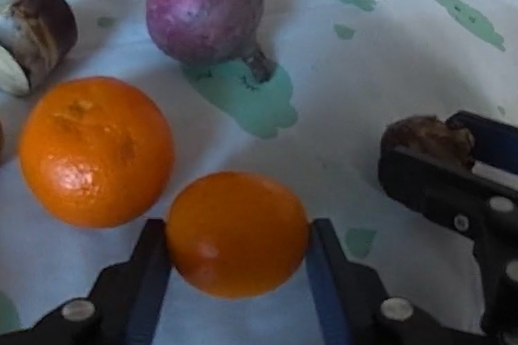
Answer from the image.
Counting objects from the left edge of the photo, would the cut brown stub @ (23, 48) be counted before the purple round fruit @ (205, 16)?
yes
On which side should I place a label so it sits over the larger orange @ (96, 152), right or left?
left
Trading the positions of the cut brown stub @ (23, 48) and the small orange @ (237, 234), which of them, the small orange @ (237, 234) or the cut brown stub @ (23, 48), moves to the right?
the cut brown stub
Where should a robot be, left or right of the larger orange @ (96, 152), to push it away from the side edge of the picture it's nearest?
left
